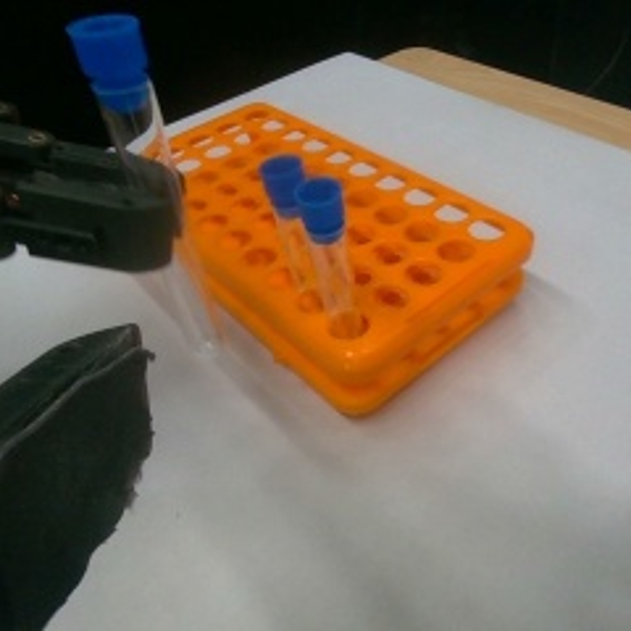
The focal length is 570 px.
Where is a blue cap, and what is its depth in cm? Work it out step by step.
Pixel: (106, 38)
Opposite edges: (84, 70), (145, 56)
Size in the image = √((145 - 84)² + (70 - 56)²) = 63 px
Real size ≈ 1.5 cm
Depth = focal length × real size / size in the image = 570 × 1.5 / 63 = 13.6 cm
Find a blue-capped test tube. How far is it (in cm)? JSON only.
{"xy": [319, 198], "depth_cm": 19.3}
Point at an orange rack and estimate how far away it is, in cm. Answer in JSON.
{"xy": [440, 251], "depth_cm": 27.4}
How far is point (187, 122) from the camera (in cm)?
50.8
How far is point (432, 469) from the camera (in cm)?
24.2
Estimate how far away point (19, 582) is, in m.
0.060
